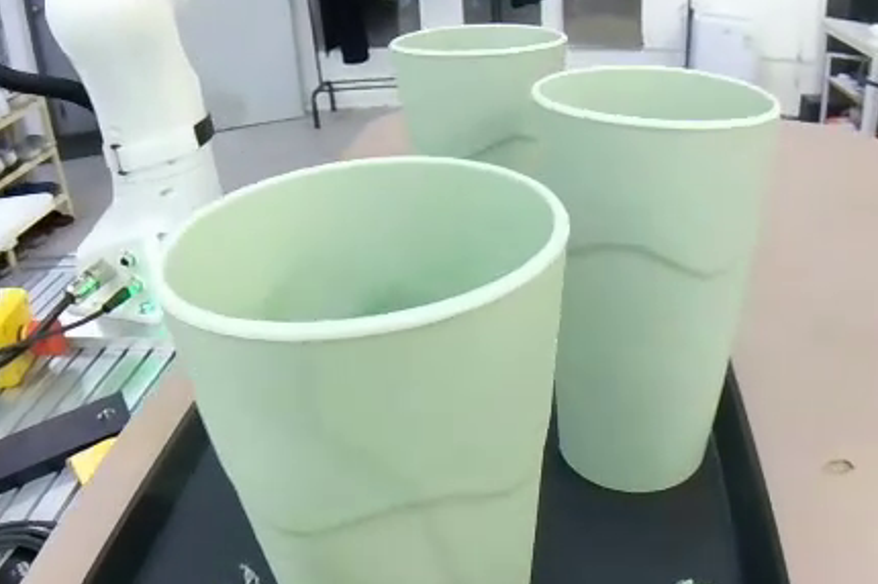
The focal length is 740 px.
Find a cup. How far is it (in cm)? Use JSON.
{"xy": [374, 354], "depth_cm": 11.8}
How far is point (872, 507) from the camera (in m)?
0.287
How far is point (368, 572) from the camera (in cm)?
15.6
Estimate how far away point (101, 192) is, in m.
3.312
